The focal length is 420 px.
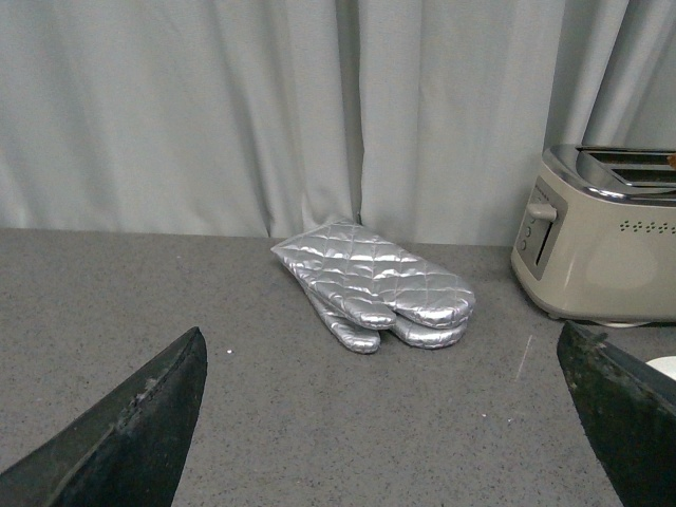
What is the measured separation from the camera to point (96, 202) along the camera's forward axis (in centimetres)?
67.0

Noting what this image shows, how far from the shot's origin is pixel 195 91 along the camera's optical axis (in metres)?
0.57

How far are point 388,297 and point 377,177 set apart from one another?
197mm

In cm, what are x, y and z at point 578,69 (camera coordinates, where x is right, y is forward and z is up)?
(31.6, 54.8, 25.0)

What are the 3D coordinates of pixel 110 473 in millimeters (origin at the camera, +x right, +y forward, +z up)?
(-35, 64, -33)

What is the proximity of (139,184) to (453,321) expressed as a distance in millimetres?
507

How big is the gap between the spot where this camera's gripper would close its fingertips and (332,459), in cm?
30.9

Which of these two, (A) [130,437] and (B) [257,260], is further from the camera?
(B) [257,260]

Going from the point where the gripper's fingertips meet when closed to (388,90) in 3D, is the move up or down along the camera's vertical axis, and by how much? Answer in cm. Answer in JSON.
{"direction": "up", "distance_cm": 23.9}

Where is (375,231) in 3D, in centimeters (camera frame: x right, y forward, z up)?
(6.0, 67.3, 4.4)

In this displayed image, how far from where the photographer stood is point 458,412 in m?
0.41

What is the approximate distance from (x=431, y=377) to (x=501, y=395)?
72mm

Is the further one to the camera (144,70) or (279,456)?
(144,70)

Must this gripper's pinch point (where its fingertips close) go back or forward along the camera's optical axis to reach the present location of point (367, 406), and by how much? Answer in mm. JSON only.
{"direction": "forward", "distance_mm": 317}

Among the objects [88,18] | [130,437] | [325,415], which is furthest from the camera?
[88,18]

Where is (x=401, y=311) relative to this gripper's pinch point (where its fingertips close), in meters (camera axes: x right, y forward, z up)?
(0.065, 0.392, -0.042)

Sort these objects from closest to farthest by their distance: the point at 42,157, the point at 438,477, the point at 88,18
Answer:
the point at 438,477 < the point at 88,18 < the point at 42,157

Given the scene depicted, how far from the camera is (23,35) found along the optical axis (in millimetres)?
539

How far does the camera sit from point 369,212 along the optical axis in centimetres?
65.5

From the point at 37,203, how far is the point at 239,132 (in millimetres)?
359

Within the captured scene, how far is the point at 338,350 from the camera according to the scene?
48.6 centimetres

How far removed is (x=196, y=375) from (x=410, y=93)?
1.757 ft

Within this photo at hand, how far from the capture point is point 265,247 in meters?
0.67

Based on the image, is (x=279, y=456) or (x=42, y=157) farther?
(x=42, y=157)

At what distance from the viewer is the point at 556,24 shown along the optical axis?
0.51 metres

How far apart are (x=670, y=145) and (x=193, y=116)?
67.6cm

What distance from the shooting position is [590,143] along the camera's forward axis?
59.9cm
